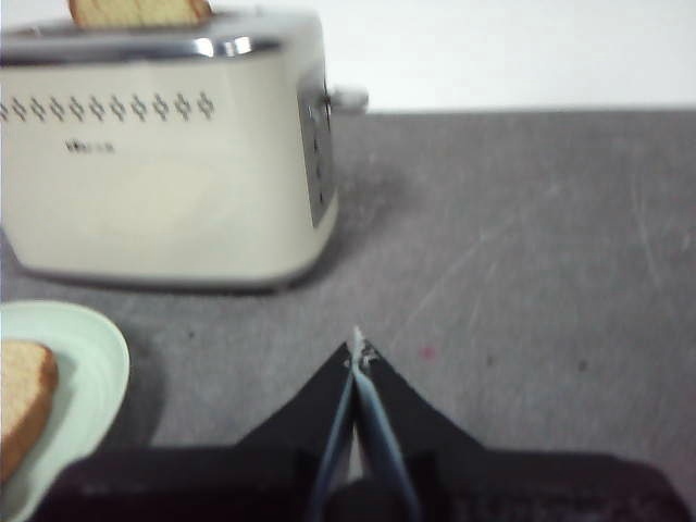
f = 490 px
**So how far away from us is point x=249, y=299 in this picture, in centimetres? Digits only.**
36.0

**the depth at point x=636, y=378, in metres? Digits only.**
0.278

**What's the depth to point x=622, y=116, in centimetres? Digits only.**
65.3

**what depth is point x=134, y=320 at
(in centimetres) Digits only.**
34.7

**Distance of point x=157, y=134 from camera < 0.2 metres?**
No

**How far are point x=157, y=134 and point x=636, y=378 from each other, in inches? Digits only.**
12.2

